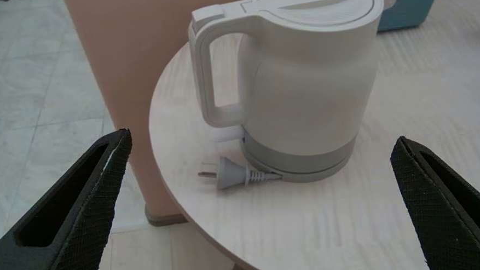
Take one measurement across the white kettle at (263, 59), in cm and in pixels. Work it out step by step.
True span ≈ 17.5 cm
Edges: (189, 40), (371, 89)
Apparent span = √((371 − 189)² + (89 − 40)²) = 188 px
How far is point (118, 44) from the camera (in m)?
0.735
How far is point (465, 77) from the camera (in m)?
0.532
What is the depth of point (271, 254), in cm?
35.5
